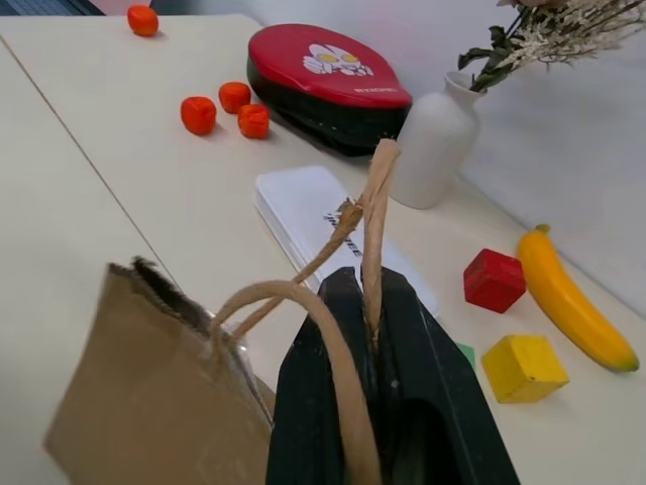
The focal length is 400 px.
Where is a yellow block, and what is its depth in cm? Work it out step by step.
Pixel: (523, 369)
Edge pixels: (506, 335), (538, 399)
Span in the image = √((538 − 506)² + (399 − 335)²) = 72 px
Real span ≈ 6.0 cm
Distance from the camera = focal length × real span / span in the image = 400 × 6.0 / 72 = 33.3 cm
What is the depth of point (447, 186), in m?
0.482
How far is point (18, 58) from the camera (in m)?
0.473
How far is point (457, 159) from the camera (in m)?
0.450
